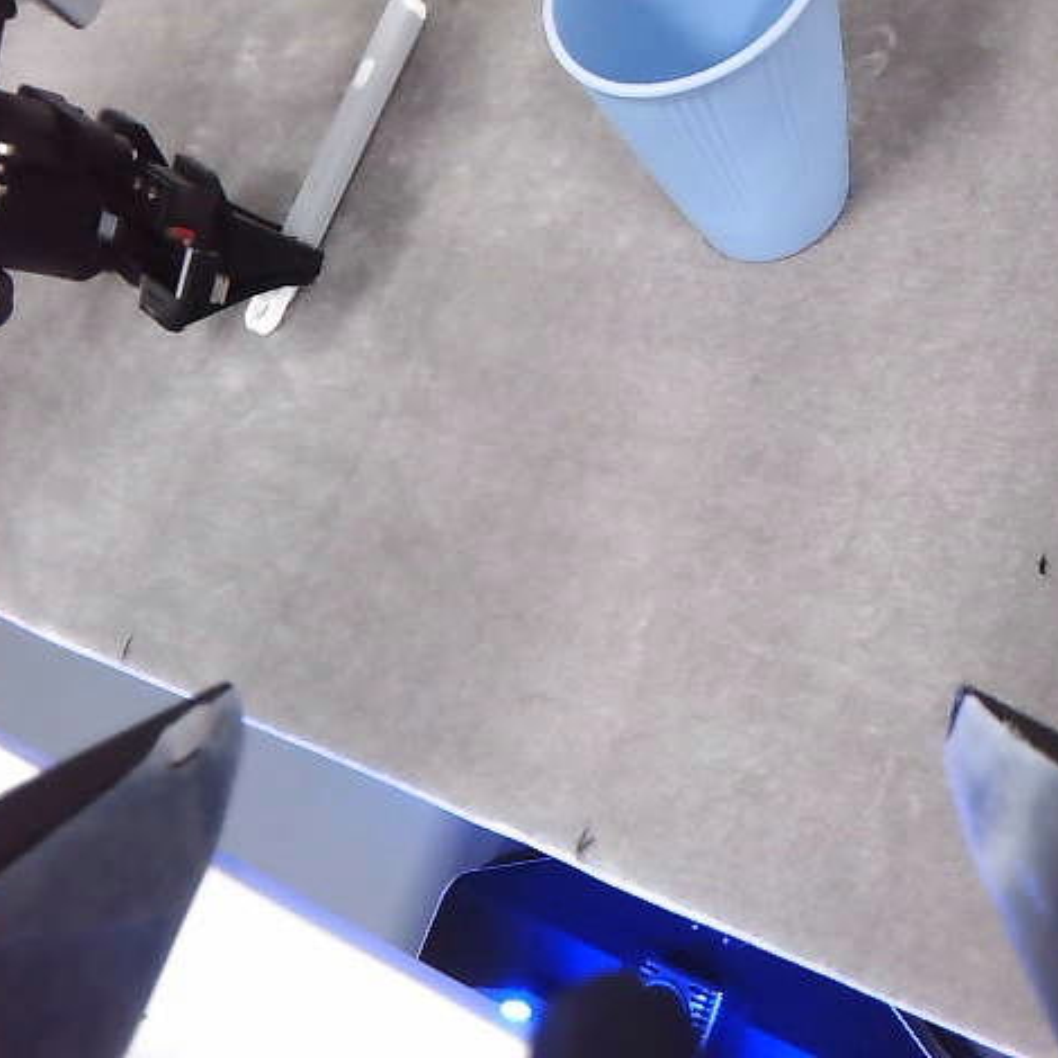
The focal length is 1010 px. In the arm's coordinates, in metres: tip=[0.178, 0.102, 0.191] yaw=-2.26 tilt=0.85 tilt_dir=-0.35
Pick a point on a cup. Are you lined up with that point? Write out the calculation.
Cup: at (716, 102)
Going straight down, the gripper lands at: (819, 848)
Error right in the picture ~ 0.004 m
Error up in the picture ~ 0.177 m
Picture right, in the arm's axes = (cos(yaw), sin(yaw)) = (cos(-2.26), sin(-2.26)) = (-0.636, -0.772)
Picture up, in the arm's axes = (-sin(yaw), cos(yaw)) = (0.772, -0.636)
Move = error right * picture right + error up * picture up = 0.004 * (-0.636, -0.772) + 0.177 * (0.772, -0.636) = (0.134, -0.116) m
Goal = tip + move = (0.178, 0.102) + (0.134, -0.116) = (0.312, -0.014) m
Length of the move = sqrt(0.134**2 + (-0.116)**2) = 0.177 m
Lined up (within 0.02 m)? 0.177 >= 0.02, so no
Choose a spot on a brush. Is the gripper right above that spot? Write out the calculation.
Brush: at (347, 136)
Going straight down, the gripper lands at: (819, 848)
Error right in the picture ~ -0.179 m
Error up in the picture ~ 0.304 m
Picture right, in the arm's axes = (cos(yaw), sin(yaw)) = (cos(-2.26), sin(-2.26)) = (-0.636, -0.772)
Picture up, in the arm's axes = (-sin(yaw), cos(yaw)) = (0.772, -0.636)
Move = error right * picture right + error up * picture up = -0.179 * (-0.636, -0.772) + 0.304 * (0.772, -0.636) = (0.349, -0.055) m
Goal = tip + move = (0.178, 0.102) + (0.349, -0.055) = (0.527, 0.047) m
Length of the move = sqrt(0.349**2 + (-0.055)**2) = 0.353 m
Lined up (within 0.02 m)? 0.353 >= 0.02, so no
